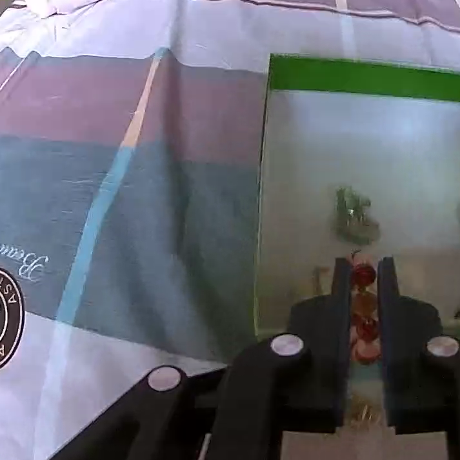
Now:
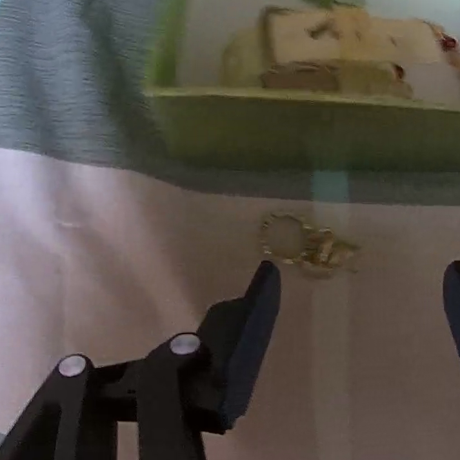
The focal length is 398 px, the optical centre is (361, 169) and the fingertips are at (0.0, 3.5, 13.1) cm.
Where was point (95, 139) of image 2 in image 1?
[198, 342]
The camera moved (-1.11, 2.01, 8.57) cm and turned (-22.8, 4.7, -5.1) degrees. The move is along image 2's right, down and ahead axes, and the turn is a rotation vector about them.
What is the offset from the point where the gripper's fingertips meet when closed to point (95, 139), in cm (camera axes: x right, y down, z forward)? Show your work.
In image 1: (198, 342)
Lens distortion: too large to triangulate
Depth by eye ≈ 14.0 cm
Right of the camera ≈ -11.2 cm
Down from the camera ≈ -1.3 cm
From the fingertips = (right, down, depth) - fingertips = (-11.2, -1.3, 14.0) - (0.0, 3.5, 13.1) = (-11.2, -4.8, 0.9) cm
Between the fingers? no
